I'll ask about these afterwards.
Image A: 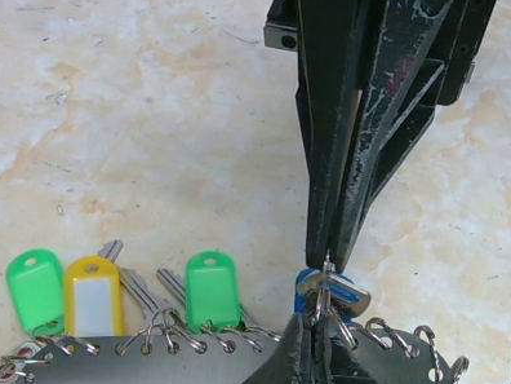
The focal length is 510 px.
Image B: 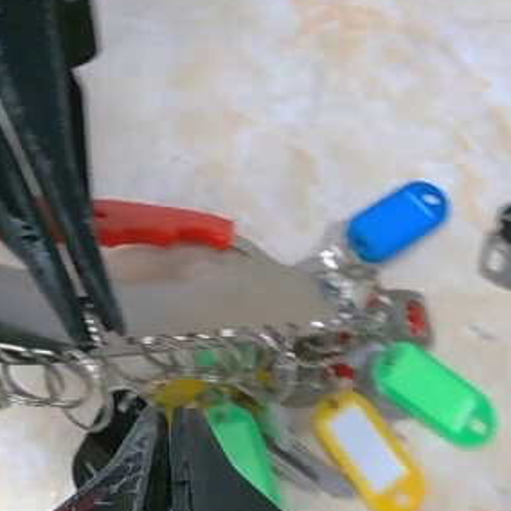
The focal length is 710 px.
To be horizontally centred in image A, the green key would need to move right.
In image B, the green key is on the right.
